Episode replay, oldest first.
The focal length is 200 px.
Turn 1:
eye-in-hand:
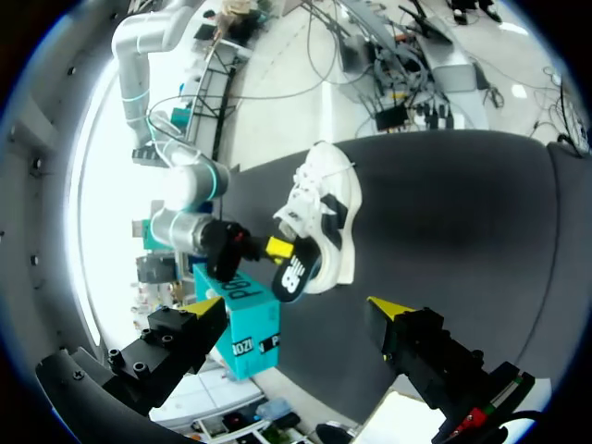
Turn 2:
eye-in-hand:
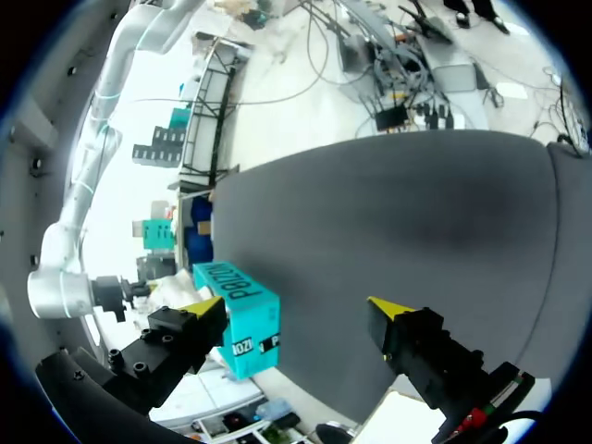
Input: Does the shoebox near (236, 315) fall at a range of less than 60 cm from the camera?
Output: yes
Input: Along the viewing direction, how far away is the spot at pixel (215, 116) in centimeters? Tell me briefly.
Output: Estimated at 285.7 cm.
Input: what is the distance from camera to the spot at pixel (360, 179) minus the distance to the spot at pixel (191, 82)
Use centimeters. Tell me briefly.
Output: Roughly -178.6 cm.
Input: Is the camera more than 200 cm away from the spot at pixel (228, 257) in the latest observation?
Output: no
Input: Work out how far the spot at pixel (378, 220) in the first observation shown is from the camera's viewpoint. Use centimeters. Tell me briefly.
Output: Approximately 32.7 cm.
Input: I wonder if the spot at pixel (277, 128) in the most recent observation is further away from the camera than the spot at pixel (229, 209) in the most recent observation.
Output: yes
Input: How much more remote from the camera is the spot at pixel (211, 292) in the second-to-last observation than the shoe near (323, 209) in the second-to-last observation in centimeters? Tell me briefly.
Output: Around 35.9 cm deeper.
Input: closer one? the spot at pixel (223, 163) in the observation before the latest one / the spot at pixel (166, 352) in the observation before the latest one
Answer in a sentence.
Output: That would be the spot at pixel (166, 352) in the observation before the latest one.
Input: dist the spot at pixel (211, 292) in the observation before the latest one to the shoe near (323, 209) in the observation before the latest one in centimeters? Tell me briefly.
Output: roughly 59.6 cm
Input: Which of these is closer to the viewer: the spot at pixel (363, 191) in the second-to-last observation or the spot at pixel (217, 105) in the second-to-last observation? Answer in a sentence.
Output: The spot at pixel (363, 191) in the second-to-last observation is closer.
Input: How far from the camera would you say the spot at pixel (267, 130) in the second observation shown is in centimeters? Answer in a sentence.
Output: Its depth is about 193.8 cm.
